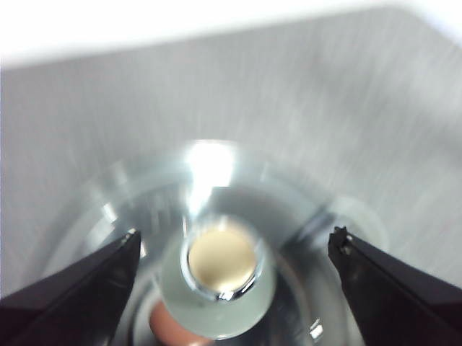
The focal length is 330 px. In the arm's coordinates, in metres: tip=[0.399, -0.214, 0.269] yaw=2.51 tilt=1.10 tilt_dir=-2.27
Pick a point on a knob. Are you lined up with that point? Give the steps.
Knob: at (223, 259)
Going straight down, the gripper lands at: (223, 295)
Gap right in the image ~ -0.001 m
Gap up in the image ~ 0.018 m
Image right, in the arm's axes = (cos(yaw), sin(yaw)) = (cos(2.51), sin(2.51)) = (-0.807, 0.590)
Image up, in the arm's axes = (-sin(yaw), cos(yaw)) = (-0.590, -0.807)
Move = gap right * image right + gap up * image up = -0.001 * (-0.807, 0.590) + 0.018 * (-0.590, -0.807) = (-0.010, -0.015) m
New position = tip + move = (0.399, -0.214) + (-0.010, -0.015) = (0.389, -0.229) m
Length of the move = sqrt((-0.010)**2 + (-0.015)**2) = 0.018 m
Lined up (within 0.02 m)? 0.018 < 0.02, so yes
